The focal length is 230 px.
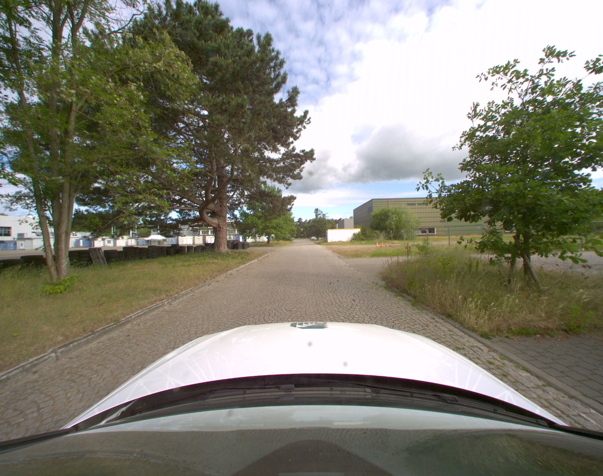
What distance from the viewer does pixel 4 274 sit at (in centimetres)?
679

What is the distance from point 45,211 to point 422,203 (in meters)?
10.2

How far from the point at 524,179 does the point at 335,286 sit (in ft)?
17.0

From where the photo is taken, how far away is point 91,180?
7.88 metres

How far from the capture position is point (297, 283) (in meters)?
7.40

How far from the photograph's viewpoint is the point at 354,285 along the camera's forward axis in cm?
682

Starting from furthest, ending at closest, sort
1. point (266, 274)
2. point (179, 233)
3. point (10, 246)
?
point (10, 246) → point (179, 233) → point (266, 274)

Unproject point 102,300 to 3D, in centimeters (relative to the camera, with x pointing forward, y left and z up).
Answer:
(476, 429, -133)

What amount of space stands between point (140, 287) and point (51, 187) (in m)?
3.36

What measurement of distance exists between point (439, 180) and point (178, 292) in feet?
25.0

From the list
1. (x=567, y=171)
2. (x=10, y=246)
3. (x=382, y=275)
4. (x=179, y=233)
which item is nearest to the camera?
(x=567, y=171)

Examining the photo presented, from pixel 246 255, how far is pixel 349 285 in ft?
39.2

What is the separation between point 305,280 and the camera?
783 centimetres

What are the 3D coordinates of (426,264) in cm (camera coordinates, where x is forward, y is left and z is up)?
(874, -467, -105)

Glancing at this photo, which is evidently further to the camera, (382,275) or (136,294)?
(382,275)

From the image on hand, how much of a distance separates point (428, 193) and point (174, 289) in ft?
24.2

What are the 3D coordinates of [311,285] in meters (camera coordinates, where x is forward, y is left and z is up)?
(7.07, -0.19, -1.50)

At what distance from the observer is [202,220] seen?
1792cm

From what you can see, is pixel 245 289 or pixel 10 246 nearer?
pixel 245 289

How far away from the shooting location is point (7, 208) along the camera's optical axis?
6.14 meters

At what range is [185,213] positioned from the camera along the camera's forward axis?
74.1 ft

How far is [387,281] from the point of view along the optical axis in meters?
7.36

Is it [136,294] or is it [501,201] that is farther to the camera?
[136,294]
